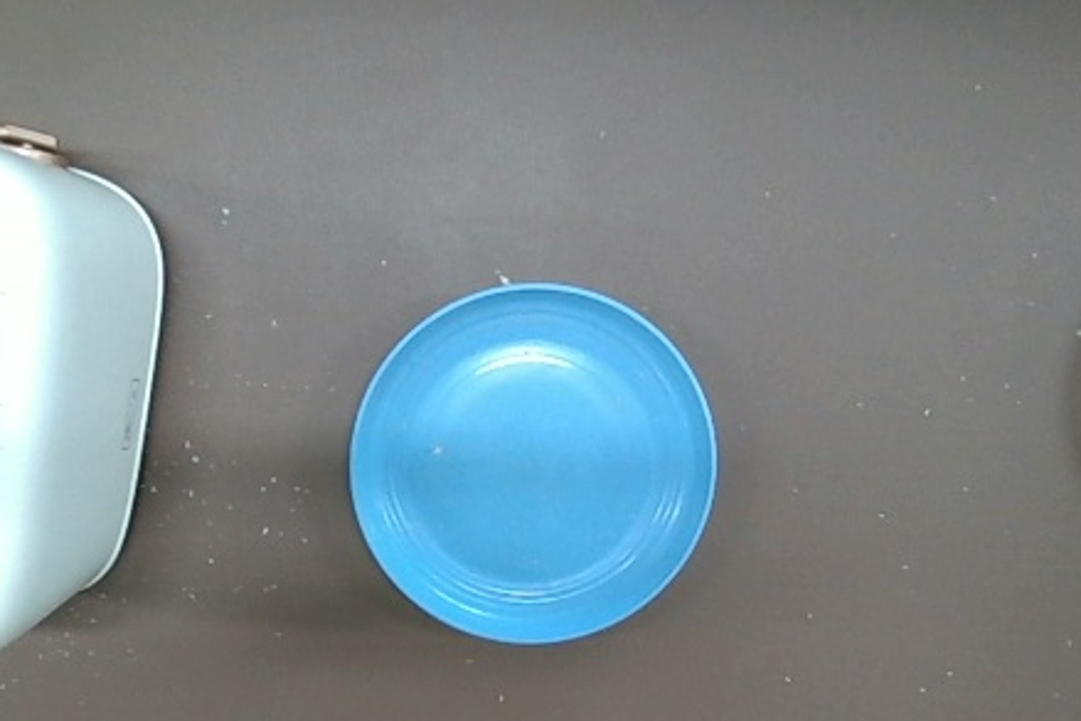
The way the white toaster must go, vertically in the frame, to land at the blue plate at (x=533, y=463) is down.
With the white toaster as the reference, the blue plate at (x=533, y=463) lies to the right in the picture.
